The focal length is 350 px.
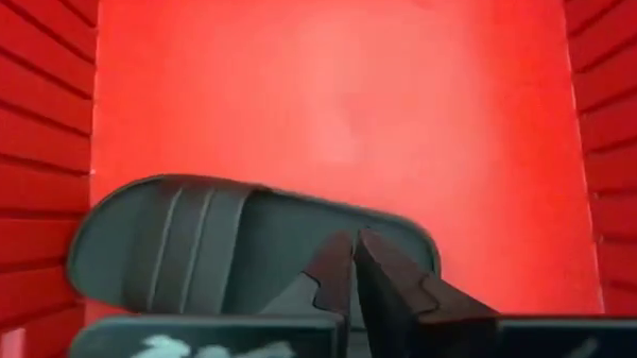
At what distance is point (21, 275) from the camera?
8.00 inches

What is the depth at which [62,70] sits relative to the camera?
24.1 cm

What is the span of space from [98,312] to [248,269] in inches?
4.79

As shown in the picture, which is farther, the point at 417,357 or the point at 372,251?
the point at 372,251

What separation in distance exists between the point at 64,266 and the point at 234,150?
141 mm

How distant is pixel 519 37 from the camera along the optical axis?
0.865 feet

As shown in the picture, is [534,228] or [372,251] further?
[534,228]

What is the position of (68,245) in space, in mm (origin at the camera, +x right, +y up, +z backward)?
(-176, -47, -236)

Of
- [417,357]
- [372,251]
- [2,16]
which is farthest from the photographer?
[2,16]

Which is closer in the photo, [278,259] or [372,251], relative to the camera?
[372,251]

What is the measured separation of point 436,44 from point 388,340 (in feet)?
0.821

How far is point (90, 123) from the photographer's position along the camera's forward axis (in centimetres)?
26.2

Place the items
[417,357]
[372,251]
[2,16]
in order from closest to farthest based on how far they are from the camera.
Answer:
[417,357], [372,251], [2,16]

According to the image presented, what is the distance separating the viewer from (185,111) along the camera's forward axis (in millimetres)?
263

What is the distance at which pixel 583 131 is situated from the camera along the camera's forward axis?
0.247 m

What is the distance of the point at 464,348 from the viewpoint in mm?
42

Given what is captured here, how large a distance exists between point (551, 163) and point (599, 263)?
7.5 cm

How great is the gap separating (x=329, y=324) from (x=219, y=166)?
23.4 centimetres

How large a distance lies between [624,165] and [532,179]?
51mm

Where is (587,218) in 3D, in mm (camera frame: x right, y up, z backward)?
(191, -28, -240)

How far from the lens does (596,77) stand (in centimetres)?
23.7

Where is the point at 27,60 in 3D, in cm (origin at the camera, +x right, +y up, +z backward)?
(-18.7, 7.6, -21.6)

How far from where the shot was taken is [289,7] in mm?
274
